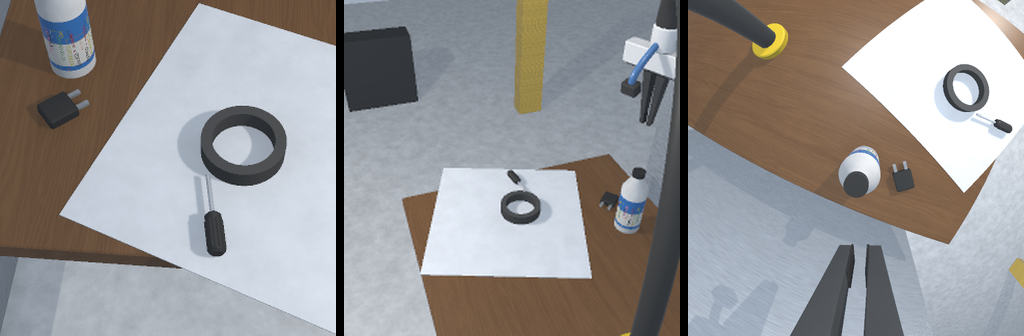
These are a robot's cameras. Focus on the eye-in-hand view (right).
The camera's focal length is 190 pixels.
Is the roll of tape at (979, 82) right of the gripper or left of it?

right

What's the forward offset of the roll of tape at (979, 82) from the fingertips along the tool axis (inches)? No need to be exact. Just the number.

11

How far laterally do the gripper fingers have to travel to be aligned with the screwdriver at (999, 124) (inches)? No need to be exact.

right: 11

